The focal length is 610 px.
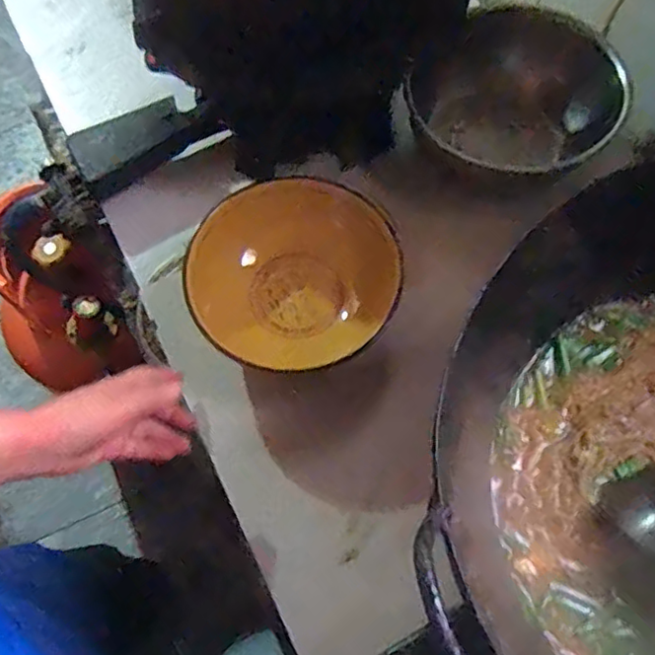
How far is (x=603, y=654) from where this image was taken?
1.206ft

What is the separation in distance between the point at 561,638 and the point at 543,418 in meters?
0.133

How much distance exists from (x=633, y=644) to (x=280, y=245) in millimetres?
439

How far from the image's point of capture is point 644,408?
16.76 inches

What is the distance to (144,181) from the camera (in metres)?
0.728

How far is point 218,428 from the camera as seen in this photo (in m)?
0.587

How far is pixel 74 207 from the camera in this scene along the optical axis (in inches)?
27.74

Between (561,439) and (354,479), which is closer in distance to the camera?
(561,439)

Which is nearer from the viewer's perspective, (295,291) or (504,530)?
(504,530)

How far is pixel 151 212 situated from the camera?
761mm

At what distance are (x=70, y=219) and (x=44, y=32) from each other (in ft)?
1.073

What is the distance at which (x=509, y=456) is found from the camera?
0.409 meters

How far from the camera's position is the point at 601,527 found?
0.394 metres

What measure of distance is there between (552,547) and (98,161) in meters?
0.596

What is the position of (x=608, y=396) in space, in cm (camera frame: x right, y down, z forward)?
(18.6, 4.6, 42.7)

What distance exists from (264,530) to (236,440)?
0.090 m

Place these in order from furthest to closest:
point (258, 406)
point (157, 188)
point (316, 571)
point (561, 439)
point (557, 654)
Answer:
1. point (157, 188)
2. point (258, 406)
3. point (316, 571)
4. point (561, 439)
5. point (557, 654)

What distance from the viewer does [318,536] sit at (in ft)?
1.821

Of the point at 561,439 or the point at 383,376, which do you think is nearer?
the point at 561,439

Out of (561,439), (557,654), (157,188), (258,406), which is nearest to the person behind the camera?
(557,654)

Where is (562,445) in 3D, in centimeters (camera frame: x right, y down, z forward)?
(15.2, 7.7, 41.2)

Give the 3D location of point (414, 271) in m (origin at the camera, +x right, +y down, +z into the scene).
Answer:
(0.090, -0.058, 0.658)

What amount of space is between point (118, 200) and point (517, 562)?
0.589m
